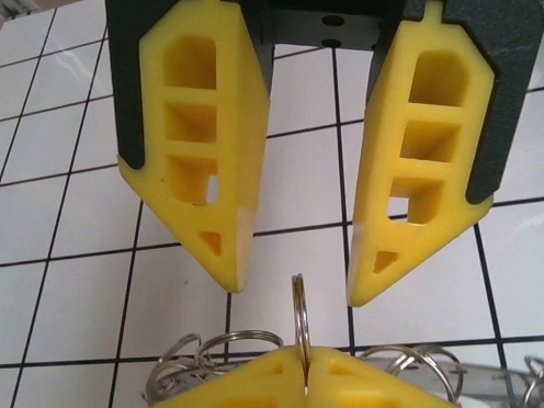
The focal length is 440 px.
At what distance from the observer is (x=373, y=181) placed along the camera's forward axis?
0.088 m

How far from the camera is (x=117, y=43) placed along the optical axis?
8.7 centimetres

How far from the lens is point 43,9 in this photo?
0.681 meters

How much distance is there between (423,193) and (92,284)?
1.254ft

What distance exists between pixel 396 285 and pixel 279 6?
248 mm

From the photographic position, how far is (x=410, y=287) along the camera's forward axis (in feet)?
1.032

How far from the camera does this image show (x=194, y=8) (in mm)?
84

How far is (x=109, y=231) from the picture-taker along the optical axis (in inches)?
17.12

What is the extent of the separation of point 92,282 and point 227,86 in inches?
14.83

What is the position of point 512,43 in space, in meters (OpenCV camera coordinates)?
(0.045, -0.030, 0.078)

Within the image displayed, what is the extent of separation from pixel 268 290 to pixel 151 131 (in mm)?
276

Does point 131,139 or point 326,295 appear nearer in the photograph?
point 131,139

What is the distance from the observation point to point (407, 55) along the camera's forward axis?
3.19 inches

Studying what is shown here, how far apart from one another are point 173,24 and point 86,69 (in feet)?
1.767

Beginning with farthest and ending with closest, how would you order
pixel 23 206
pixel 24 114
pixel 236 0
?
1. pixel 24 114
2. pixel 23 206
3. pixel 236 0

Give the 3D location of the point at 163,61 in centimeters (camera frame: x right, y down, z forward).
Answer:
(-2.1, -2.8, 8.8)

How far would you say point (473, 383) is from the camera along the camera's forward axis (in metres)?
0.267

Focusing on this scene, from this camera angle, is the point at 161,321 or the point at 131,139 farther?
the point at 161,321

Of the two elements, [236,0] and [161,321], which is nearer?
[236,0]

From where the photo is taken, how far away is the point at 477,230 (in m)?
0.316

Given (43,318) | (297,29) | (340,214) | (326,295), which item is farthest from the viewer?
(43,318)

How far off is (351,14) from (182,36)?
0.053 m

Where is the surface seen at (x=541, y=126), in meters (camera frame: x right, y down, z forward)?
(0.216, -0.062, 0.333)
